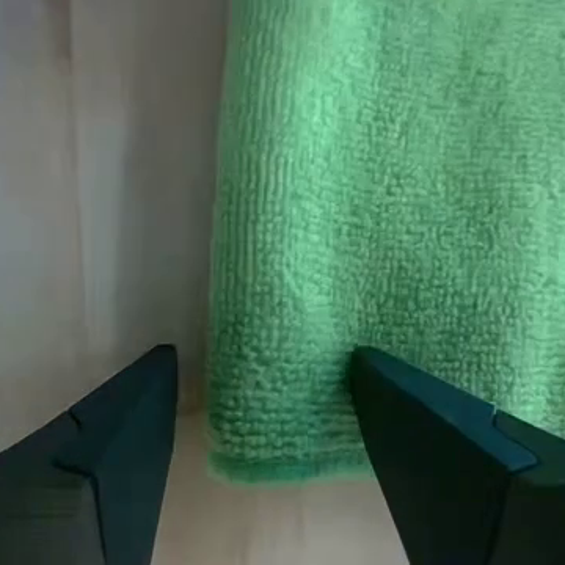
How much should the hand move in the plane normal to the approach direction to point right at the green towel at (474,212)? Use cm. Go 4.4 cm right and 3.0 cm up.
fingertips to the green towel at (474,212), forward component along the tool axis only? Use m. The green towel at (474,212): 0.015 m.
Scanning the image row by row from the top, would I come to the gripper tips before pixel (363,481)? Yes.
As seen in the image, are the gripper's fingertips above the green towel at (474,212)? No.
